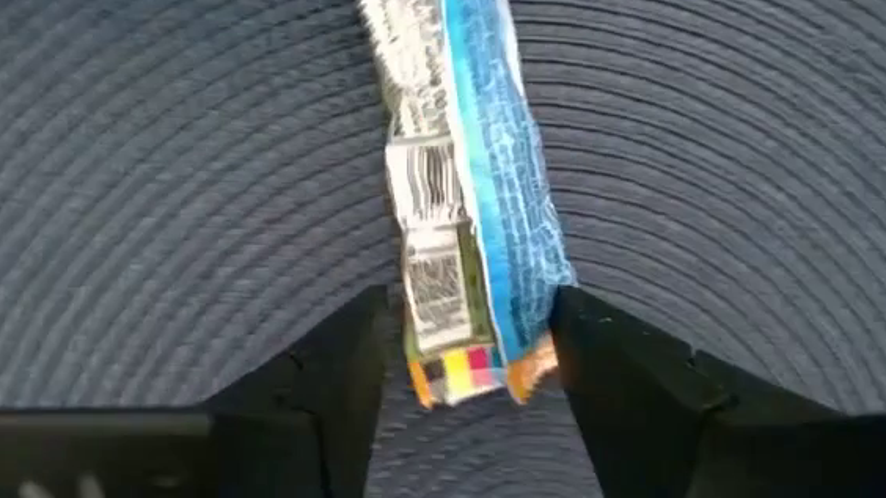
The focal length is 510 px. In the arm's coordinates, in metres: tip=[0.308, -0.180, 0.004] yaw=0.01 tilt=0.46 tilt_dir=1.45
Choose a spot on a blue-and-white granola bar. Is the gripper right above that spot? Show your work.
Blue-and-white granola bar: at (459, 168)
Going straight down, the gripper lands at: (473, 303)
Gap right in the picture: about -0.004 m
Gap up in the picture: about 0.027 m
Picture right, in the arm's axes = (cos(yaw), sin(yaw)) = (cos(0.01), sin(0.01)) = (1.000, 0.010)
Picture up, in the arm's axes = (-sin(yaw), cos(yaw)) = (-0.010, 1.000)
Move = gap right * picture right + gap up * picture up = -0.004 * (1.000, 0.010) + 0.027 * (-0.010, 1.000) = (-0.004, 0.027) m
Target = tip + move = (0.308, -0.180) + (-0.004, 0.027) = (0.304, -0.153) m
Distance to move = sqrt((-0.004)^2 + 0.027^2) = 0.027 m
Lined up (within 0.02 m)? 0.027 >= 0.02, so no
